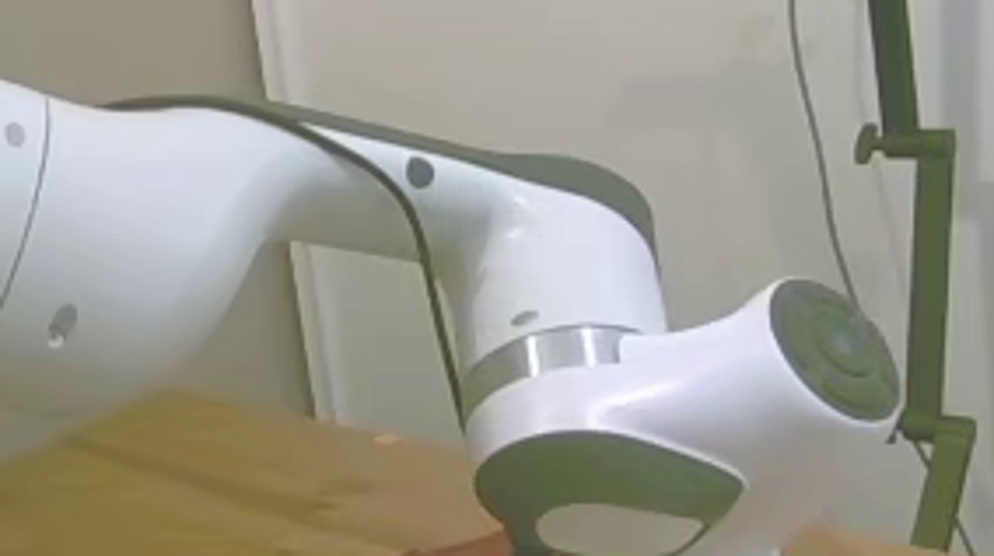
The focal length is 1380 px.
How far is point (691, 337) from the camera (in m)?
0.556
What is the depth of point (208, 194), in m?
0.461
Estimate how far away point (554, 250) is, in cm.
58.8
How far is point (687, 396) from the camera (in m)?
0.543
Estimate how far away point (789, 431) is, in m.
0.542
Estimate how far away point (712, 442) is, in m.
0.546
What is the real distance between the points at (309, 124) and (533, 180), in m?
0.115
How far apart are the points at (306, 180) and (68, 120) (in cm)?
11.2
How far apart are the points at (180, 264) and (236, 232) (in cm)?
2.9
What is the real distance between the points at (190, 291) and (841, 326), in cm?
27.6
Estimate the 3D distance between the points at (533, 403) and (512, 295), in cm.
5.4
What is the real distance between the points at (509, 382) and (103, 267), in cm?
20.1
